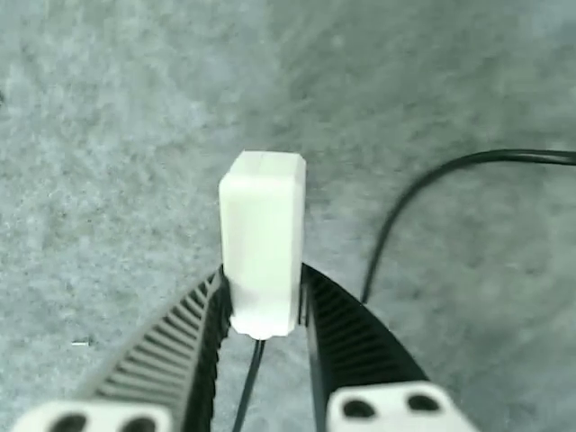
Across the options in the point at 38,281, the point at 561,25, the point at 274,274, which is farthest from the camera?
the point at 38,281

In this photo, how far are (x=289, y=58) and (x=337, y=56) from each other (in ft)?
0.058

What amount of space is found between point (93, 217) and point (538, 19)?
18.7 centimetres

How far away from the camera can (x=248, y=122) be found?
157mm

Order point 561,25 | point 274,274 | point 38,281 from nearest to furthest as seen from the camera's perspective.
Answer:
point 274,274
point 561,25
point 38,281

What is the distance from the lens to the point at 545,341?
0.612 feet

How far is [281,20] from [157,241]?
9.9 cm

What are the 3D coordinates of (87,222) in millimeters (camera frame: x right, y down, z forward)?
(-82, 2, 167)

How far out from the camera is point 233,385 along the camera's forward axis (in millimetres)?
190

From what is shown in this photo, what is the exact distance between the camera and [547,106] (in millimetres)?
157

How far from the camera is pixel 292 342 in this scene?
185mm

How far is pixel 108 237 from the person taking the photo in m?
0.169

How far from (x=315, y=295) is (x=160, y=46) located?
106 millimetres

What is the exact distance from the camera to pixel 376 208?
16.8 cm

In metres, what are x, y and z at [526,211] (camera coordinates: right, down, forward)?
(0.100, -0.002, 0.169)

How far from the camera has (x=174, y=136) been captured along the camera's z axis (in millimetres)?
158

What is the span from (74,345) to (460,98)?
7.63 inches

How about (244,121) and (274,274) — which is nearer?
(274,274)

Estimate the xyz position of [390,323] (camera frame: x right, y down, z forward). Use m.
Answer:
(0.046, 0.048, 0.183)

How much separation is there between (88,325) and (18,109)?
0.307 feet

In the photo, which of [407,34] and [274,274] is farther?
[407,34]

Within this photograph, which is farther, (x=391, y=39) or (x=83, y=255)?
(x=83, y=255)

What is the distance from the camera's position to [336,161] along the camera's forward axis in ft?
0.533
